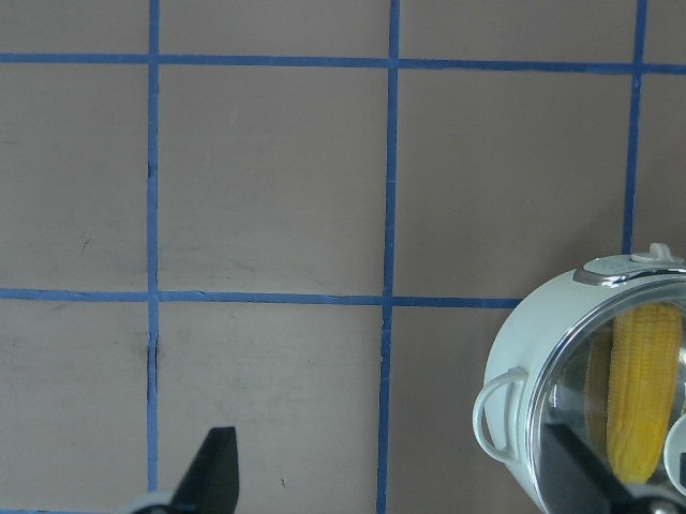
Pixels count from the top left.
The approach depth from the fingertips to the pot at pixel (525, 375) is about 22 cm.
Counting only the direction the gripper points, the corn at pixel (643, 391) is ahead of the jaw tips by 25 cm.
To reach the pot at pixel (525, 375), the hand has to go right.
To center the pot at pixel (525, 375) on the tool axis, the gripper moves 13 cm to the right and 6 cm down.
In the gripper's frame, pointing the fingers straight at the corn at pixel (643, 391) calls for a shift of 24 cm to the right and 8 cm down.
